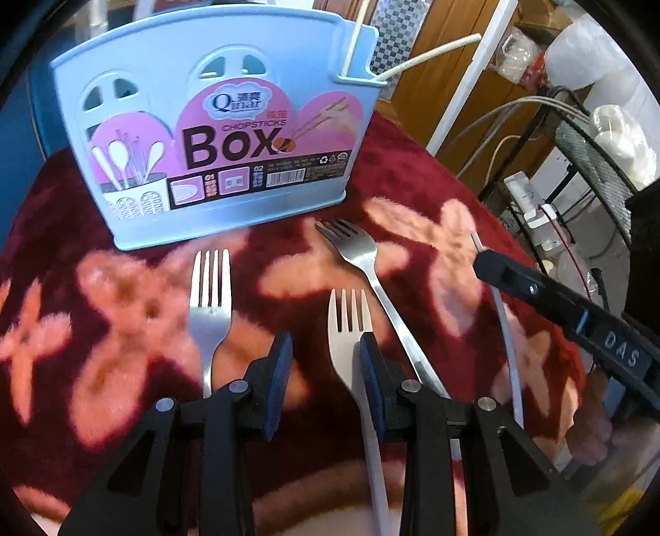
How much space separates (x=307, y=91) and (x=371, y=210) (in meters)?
0.120

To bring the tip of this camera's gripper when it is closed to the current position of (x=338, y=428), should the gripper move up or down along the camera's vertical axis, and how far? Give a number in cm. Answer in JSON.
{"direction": "down", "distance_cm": 3.8}

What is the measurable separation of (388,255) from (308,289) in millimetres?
67

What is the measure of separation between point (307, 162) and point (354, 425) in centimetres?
15.5

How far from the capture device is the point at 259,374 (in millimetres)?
86

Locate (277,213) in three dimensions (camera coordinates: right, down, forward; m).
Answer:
(-0.037, -0.045, 0.179)

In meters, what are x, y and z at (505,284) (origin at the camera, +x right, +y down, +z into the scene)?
(0.098, 0.005, 0.117)

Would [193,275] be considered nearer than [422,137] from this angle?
Yes

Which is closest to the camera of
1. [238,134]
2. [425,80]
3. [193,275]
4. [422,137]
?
[238,134]

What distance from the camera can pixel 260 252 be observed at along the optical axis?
0.157 metres

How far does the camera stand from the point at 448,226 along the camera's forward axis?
22.6cm

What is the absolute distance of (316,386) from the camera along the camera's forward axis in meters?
0.115

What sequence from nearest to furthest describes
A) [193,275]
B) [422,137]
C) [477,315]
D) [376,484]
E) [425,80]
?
[376,484]
[193,275]
[477,315]
[425,80]
[422,137]

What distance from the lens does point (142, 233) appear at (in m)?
0.133

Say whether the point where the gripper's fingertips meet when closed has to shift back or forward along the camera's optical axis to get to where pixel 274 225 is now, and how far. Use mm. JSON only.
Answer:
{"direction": "forward", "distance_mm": 46}

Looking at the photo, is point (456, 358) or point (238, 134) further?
point (456, 358)

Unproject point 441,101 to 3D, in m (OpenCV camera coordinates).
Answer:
(0.649, -1.000, 1.102)

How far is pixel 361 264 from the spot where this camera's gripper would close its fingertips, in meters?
0.052

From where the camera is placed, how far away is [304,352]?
0.124 metres

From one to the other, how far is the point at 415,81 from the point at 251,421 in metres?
1.576

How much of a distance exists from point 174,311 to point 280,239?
0.274ft

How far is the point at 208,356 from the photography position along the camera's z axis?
0.366 feet

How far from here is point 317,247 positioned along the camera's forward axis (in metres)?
0.168

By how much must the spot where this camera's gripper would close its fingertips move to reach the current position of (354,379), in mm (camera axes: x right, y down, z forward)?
(12, 17, -13)

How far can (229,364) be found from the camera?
11.2 cm

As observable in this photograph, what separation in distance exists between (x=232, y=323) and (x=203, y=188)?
0.079m
